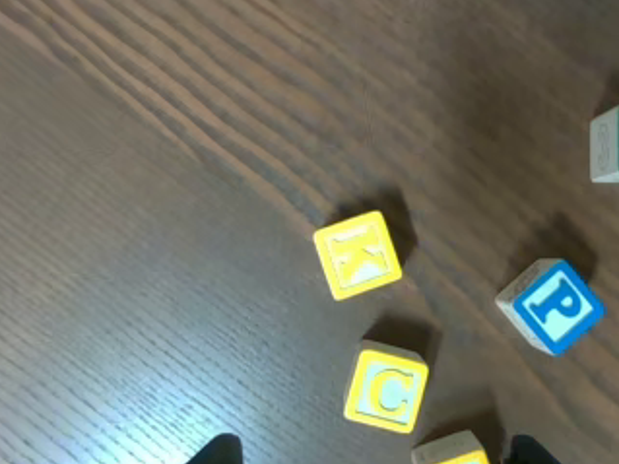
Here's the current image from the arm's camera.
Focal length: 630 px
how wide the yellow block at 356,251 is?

3.0 cm

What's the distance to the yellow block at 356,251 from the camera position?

26.1 cm

